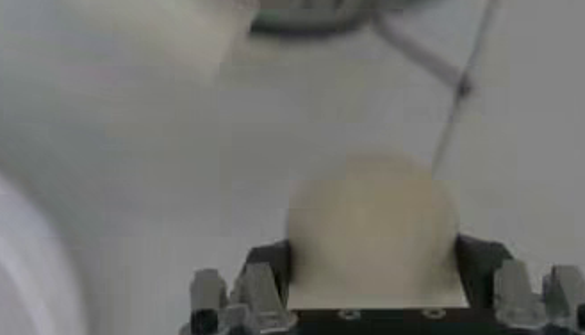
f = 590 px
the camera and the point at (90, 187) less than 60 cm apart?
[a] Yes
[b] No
a
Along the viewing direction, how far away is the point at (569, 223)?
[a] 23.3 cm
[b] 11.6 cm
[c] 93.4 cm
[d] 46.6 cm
d
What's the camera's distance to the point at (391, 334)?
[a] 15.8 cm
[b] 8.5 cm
a
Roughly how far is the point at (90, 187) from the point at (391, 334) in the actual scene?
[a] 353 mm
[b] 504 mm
a
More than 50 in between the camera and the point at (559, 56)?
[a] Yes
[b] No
b
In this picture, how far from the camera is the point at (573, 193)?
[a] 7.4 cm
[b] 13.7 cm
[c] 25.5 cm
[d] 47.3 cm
d
